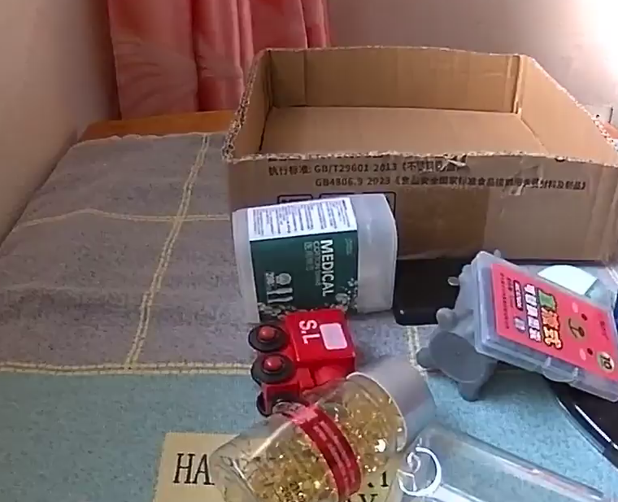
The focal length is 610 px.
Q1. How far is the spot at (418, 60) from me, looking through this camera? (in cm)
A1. It's 54.3 centimetres away.

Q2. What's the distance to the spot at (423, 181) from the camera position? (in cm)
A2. Estimated at 34.4 centimetres.

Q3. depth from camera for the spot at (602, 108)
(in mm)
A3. The camera is 1246 millimetres from the spot at (602, 108).

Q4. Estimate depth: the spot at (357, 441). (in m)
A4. About 0.227 metres from the camera.

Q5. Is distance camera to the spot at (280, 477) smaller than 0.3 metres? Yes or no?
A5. Yes.

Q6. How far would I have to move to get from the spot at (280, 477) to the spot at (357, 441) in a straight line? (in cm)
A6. I get 3.5 centimetres.

